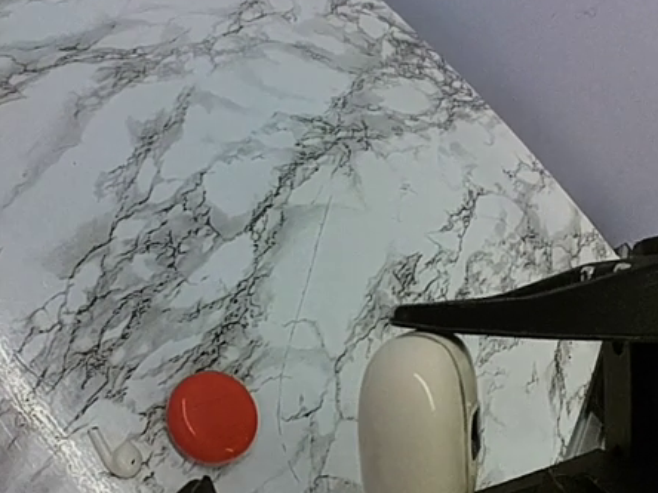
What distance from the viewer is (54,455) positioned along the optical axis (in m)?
0.210

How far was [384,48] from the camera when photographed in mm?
548

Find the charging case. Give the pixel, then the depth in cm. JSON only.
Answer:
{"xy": [420, 437], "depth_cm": 9.9}

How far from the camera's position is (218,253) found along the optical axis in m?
0.314

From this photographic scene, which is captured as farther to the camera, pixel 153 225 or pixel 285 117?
pixel 285 117

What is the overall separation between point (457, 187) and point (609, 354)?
342mm

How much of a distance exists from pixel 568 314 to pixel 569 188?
2.017 ft

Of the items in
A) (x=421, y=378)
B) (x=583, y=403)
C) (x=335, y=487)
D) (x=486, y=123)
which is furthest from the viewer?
(x=486, y=123)

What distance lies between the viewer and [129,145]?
0.321 metres

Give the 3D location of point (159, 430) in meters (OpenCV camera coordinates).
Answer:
(-0.091, 0.096, 0.243)

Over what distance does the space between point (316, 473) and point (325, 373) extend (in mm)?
64

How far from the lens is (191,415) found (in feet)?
0.783

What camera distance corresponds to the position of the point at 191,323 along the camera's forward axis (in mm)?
284

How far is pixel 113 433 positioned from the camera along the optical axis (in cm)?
23.1

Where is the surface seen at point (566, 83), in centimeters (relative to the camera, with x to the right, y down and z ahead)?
(30.9, -21.6, 58.2)

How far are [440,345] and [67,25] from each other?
1.279 feet

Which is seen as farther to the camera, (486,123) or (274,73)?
(486,123)

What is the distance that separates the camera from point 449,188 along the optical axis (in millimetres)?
468
